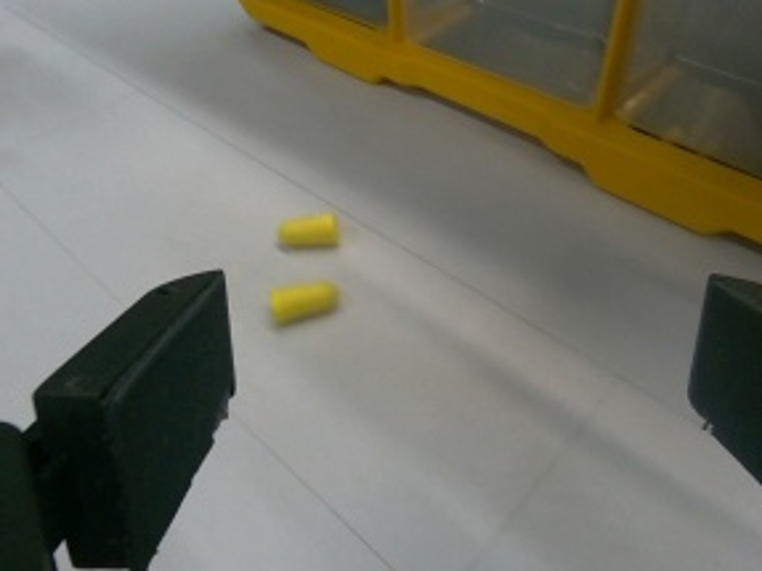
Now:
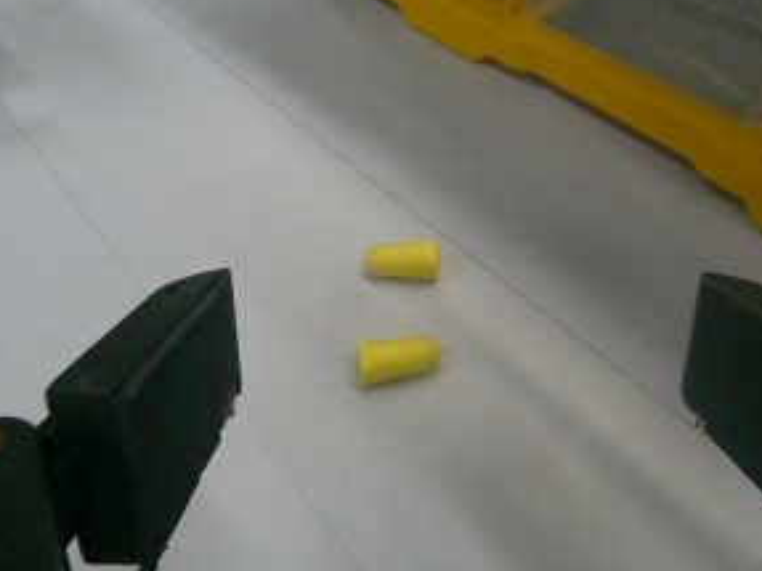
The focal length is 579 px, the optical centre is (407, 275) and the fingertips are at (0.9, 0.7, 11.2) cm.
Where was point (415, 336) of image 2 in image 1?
[316, 282]
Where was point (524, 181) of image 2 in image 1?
[411, 169]
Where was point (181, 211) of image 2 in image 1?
[124, 212]
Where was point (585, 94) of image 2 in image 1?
[460, 99]
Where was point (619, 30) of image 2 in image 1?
[480, 45]
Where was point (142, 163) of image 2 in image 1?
[88, 179]
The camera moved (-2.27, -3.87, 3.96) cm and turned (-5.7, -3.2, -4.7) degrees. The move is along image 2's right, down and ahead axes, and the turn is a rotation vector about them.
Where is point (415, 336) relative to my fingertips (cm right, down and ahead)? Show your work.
Match in image 1: (316, 282)
Lens distortion: small
Corrected for the turn = (316, 282) rotated by (5.7, 3.2, 4.7) degrees = (351, 218)
Shift in y = 218 - 336 = -118 px
Pixels from centre = 218 - 275 = -57 px
Depth = (focal length × move down - pixels from centre × move ahead) / shift = (579 × (-3.87) - (-57) × 3.96) / (-118) = (-2240.73 - (-225.72)) / (-118) = -2015.01 / (-118) = 17.1 cm
Right of the camera = (x - centre x) × depth / focal length = (415 - 407) × 17.1 / 579 = 0.2 cm
Down from the camera = (y - centre y) × depth / focal length = (336 - 275) × 17.1 / 579 = 1.8 cm
From the fingertips = (right, down, depth) - fingertips = (0.2, 1.8, 17.1) - (0.9, 0.7, 11.2) = (-0.7, 1.1, 5.9) cm
Between the fingers? no
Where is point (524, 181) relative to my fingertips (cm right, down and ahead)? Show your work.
Match in image 1: (411, 169)
Lens distortion: small
Corrected for the turn = (411, 169) rotated by (5.7, 3.2, 4.7) degrees = (455, 110)
Shift in y = 110 - 181 = -71 px
Pixels from centre = 110 - 275 = -165 px
Depth = (focal length × move down - pixels from centre × move ahead) / shift = (579 × (-3.87) - (-165) × 3.96) / (-71) = (-2240.73 - (-653.4)) / (-71) = -1587.33 / (-71) = 22.4 cm
Right of the camera = (x - centre x) × depth / focal length = (524 - 407) × 22.4 / 579 = 4.5 cm
Down from the camera = (y - centre y) × depth / focal length = (181 - 275) × 22.4 / 579 = -3.6 cm
From the fingertips = (right, down, depth) - fingertips = (4.5, -3.6, 22.4) - (0.9, 0.7, 11.2) = (3.6, -4.3, 11.2) cm
Between the fingers? no
